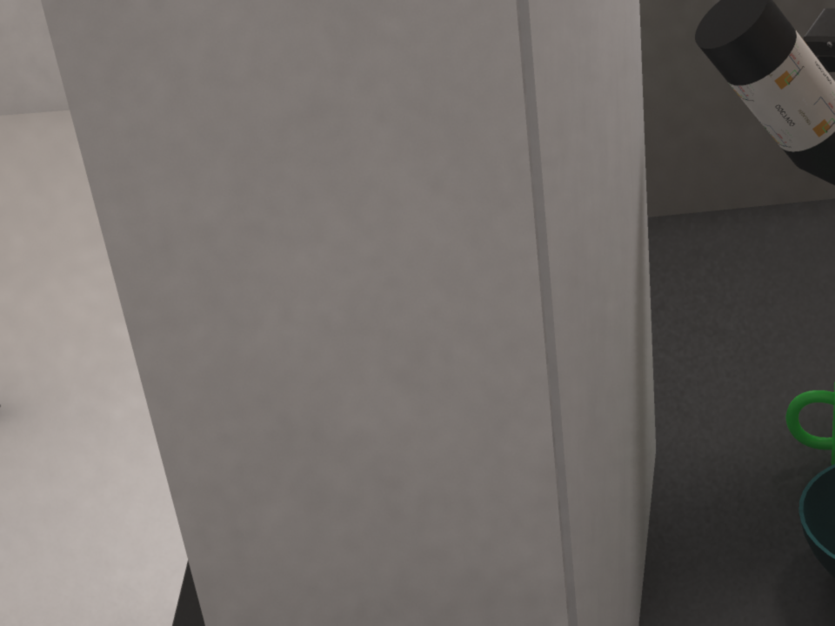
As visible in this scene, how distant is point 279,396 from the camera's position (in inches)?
23.00

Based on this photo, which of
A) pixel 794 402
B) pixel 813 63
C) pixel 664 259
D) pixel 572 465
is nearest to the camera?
pixel 572 465

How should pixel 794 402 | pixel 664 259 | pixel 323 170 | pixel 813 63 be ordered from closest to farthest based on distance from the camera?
1. pixel 323 170
2. pixel 813 63
3. pixel 794 402
4. pixel 664 259

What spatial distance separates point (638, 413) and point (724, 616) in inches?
6.29

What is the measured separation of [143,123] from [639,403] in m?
0.541

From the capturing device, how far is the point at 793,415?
1.092 m

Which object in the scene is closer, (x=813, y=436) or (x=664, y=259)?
(x=813, y=436)

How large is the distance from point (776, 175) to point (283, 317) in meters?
1.055

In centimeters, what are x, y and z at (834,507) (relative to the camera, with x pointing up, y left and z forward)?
(-14.7, -31.6, 102.3)

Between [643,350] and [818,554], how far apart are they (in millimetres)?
190

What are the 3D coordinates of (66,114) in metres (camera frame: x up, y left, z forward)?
(0.564, 0.996, 3.837)

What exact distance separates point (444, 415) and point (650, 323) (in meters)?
0.538

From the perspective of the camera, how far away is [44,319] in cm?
278.6

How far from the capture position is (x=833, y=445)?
109.2 cm

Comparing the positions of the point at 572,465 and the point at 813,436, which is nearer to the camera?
the point at 572,465

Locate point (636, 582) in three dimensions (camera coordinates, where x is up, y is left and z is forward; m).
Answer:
(-0.191, -0.154, 0.954)

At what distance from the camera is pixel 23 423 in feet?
8.036

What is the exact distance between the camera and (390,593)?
0.630 meters

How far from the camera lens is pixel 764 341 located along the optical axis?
1281 mm

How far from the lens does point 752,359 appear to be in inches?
49.46

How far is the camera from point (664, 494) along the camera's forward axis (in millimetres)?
1102

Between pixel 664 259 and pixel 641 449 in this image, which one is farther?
pixel 664 259

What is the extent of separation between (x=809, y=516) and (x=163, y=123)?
25.68 inches
